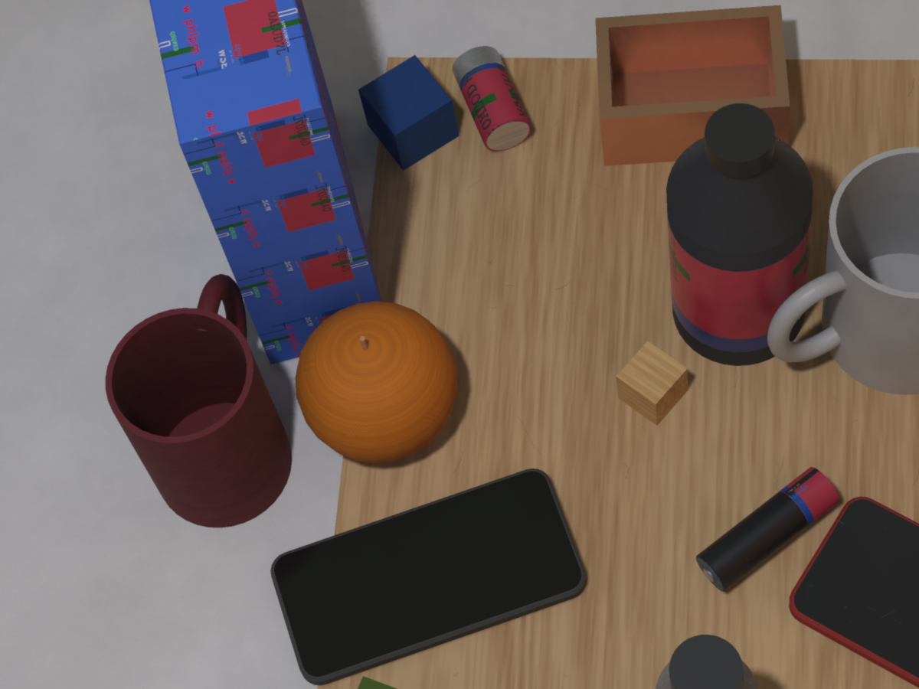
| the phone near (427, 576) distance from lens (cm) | 104.9 |
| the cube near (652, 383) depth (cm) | 106.4 |
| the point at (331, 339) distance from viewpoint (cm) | 104.4 |
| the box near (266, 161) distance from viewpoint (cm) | 95.9 |
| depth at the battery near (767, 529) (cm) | 102.8 |
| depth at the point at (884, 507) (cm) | 104.0 |
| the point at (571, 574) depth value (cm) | 104.2 |
